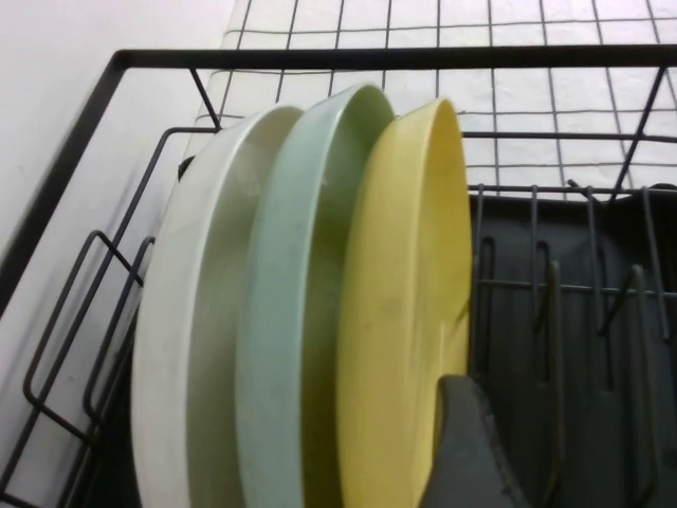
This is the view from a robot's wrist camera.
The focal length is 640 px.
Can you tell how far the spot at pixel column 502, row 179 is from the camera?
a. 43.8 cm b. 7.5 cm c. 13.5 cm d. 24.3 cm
a
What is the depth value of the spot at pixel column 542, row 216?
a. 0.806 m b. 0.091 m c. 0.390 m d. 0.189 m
c
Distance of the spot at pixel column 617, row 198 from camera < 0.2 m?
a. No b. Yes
a
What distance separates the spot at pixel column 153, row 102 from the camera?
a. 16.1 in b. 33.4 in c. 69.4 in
a
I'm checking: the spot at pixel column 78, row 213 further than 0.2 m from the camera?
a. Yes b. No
a
